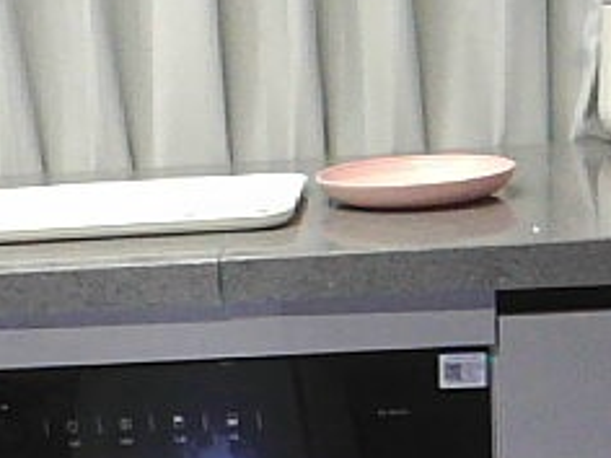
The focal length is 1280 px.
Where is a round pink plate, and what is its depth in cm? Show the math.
Location: (415, 182)
Edge pixels: (325, 186), (508, 177)
Apparent size = √((508 − 325)² + (186 − 177)²) = 183 px
True size ≈ 18.4 cm
Distance from the camera = focal length × true size ÷ apparent size = 1280 × 18.4 ÷ 183 = 128.7 cm
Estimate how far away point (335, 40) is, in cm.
162.0
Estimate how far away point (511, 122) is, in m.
1.618
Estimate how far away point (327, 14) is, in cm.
161.4
